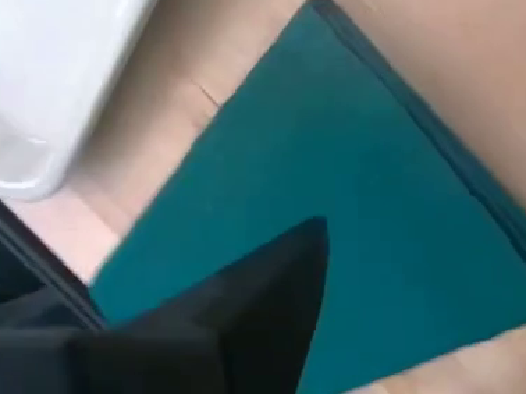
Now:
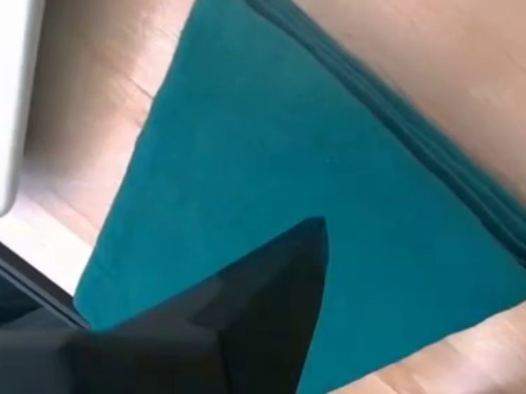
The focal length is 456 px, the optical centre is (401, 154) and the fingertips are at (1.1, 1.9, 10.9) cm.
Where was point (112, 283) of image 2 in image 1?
[133, 276]
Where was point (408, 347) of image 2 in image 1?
[421, 358]
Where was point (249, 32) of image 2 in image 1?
[326, 55]
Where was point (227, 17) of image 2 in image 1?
[309, 44]
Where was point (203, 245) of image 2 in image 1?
[225, 246]
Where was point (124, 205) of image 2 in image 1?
[162, 199]
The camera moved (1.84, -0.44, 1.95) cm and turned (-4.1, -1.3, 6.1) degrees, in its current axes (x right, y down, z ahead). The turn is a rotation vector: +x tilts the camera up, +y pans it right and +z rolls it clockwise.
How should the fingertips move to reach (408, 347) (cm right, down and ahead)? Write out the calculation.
In image 1: (421, 358)
Lens distortion: small
With the camera's turn undone = (421, 358) rotated by (4.1, 1.3, -6.1) degrees = (450, 317)
Shift in x = 450 - 408 = 42 px
Pixels from centre = 450 - 401 = 49 px
Depth = (focal length × move right - pixels from centre × move ahead) / shift = (456 × 1.84 - 49 × 1.95) / 42 = (839.04 - 95.55) / 42 = 743.49 / 42 = 17.7 cm
Right of the camera = (x - centre x) × depth / focal length = (408 - 401) × 17.7 / 456 = 0.3 cm
Down from the camera = (y - centre y) × depth / focal length = (347 - 154) × 17.7 / 456 = 7.5 cm
From the fingertips = (right, down, depth) - fingertips = (0.3, 7.5, 17.7) - (1.1, 1.9, 10.9) = (-0.8, 5.6, 6.8) cm
Between the fingers? no
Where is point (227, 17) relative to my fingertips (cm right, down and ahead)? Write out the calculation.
In image 1: (309, 44)
Lens distortion: small
With the camera's turn undone = (309, 44) rotated by (4.1, 1.3, -6.1) degrees = (305, 20)
Shift in x = 305 - 227 = 78 px
Pixels from centre = 305 - 401 = -96 px
Depth = (focal length × move right - pixels from centre × move ahead) / shift = (456 × 1.84 - (-96) × 1.95) / 78 = (839.04 - (-187.2)) / 78 = 1026.24 / 78 = 13.2 cm
Right of the camera = (x - centre x) × depth / focal length = (227 - 401) × 13.2 / 456 = -5.0 cm
Down from the camera = (y - centre y) × depth / focal length = (17 - 154) × 13.2 / 456 = -4.0 cm
From the fingertips = (right, down, depth) - fingertips = (-5.0, -4.0, 13.2) - (1.1, 1.9, 10.9) = (-6.1, -5.9, 2.3) cm
Between the fingers? no
